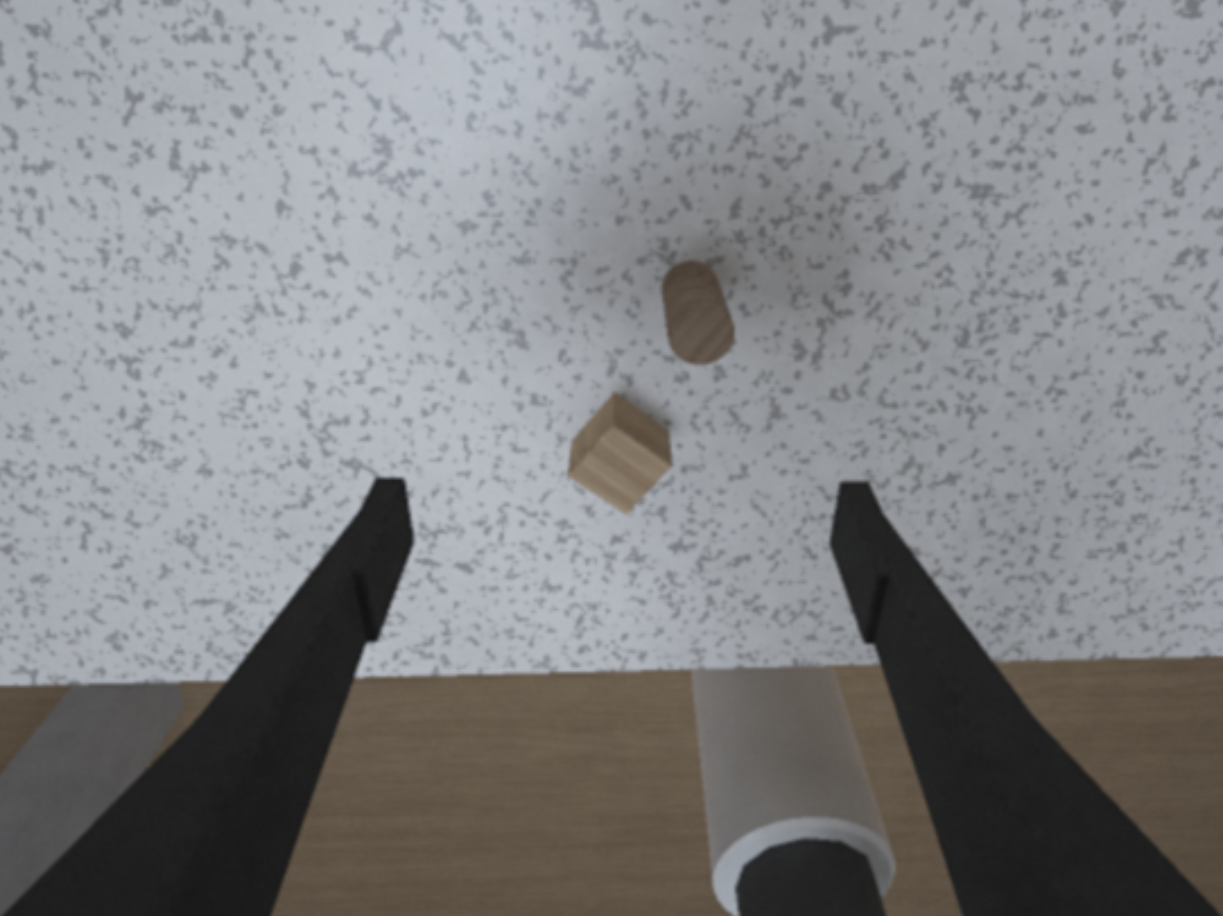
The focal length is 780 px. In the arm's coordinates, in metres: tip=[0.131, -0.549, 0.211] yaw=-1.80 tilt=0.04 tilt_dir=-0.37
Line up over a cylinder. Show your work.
Cylinder: at (697, 313)
Going straight down, the gripper lands at: (623, 304)
Error right in the image ≈ 0.021 m
Error up in the image ≈ 0.013 m
Image right, in the arm's axes = (cos(yaw), sin(yaw)) = (cos(-1.80), sin(-1.80)) = (-0.227, -0.974)
Image up, in the arm's axes = (-sin(yaw), cos(yaw)) = (0.974, -0.227)
Move = error right × image right + error up × image up = 0.021 × (-0.227, -0.974) + 0.013 × (0.974, -0.227) = (0.008, -0.023) m
Target = tip + move = (0.131, -0.549) + (0.008, -0.023) = (0.139, -0.572) m
Distance to move = √(0.008² + (-0.023)²) = 0.024 m
Lined up already (within 0.02 m)? 0.024 ≥ 0.02, so no
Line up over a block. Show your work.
Block: at (620, 453)
Going straight down, the gripper lands at: (623, 304)
Error right in the image ≈ -0.001 m
Error up in the image ≈ -0.043 m
Image right, in the arm's axes = (cos(yaw), sin(yaw)) = (cos(-1.80), sin(-1.80)) = (-0.227, -0.974)
Image up, in the arm's axes = (-sin(yaw), cos(yaw)) = (0.974, -0.227)
Move = error right × image right + error up × image up = -0.001 × (-0.227, -0.974) + (-0.043) × (0.974, -0.227) = (-0.042, 0.011) m
Target = tip + move = (0.131, -0.549) + (-0.042, 0.011) = (0.089, -0.538) m
Distance to move = √((-0.042)² + 0.011²) = 0.043 m
Lined up already (within 0.02 m)? 0.043 ≥ 0.02, so no
